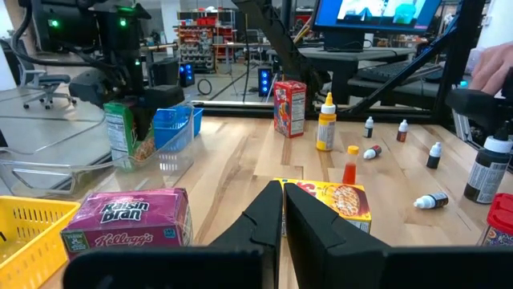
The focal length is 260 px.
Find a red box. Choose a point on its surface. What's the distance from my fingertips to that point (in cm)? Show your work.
Where the fingertips would meet: pixel (283, 192), depth ≈ 11.0 cm
Red box: pixel (289, 89), depth ≈ 60.1 cm
Forward = object depth - fingertip depth = 60.1 - 11.0 = 49.1 cm
Right of the fingertips ≈ 6.1 cm
Down from the fingertips ≈ -15.2 cm
Total distance = √(forward² + right² + down²) = √(49.1² + 6.1² + (-15.2)²) = 51.8 cm
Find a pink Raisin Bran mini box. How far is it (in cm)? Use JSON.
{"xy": [141, 217], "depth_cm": 17.7}
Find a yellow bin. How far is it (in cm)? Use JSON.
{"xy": [34, 217], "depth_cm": 32.9}
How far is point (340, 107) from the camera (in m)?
0.790
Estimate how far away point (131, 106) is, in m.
0.402
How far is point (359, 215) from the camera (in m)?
0.279
